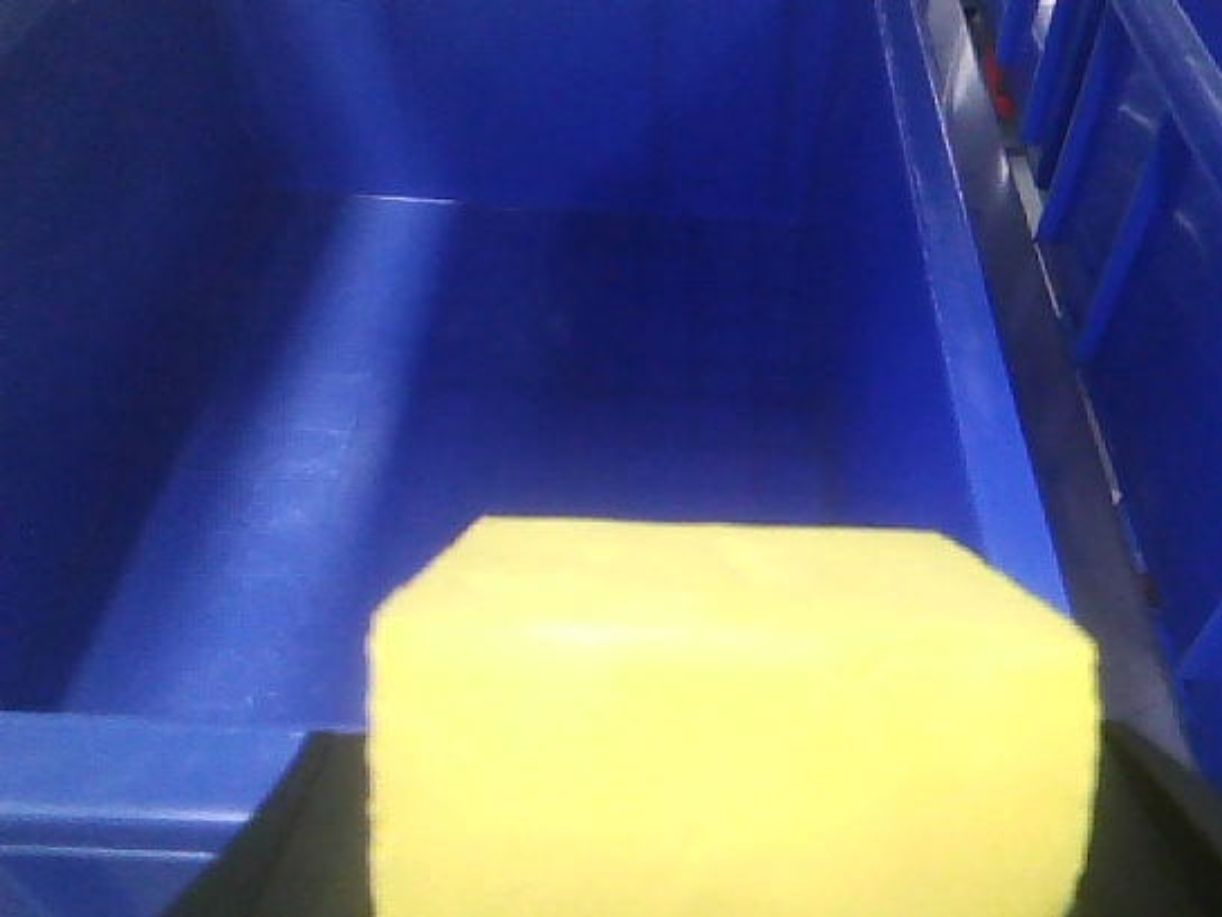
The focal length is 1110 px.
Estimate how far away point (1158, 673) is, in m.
0.396
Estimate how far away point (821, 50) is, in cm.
54.5
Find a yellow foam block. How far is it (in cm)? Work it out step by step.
Pixel: (732, 808)
Opposite edges: (371, 797), (1093, 797)
Apparent size = 1093 - 371 = 722 px
Actual size ≈ 5.0 cm
Distance = focal length × actual size / apparent size = 1110 × 5.0 / 722 = 7.7 cm
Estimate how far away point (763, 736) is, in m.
0.075
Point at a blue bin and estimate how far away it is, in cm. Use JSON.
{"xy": [155, 765], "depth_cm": 21.1}
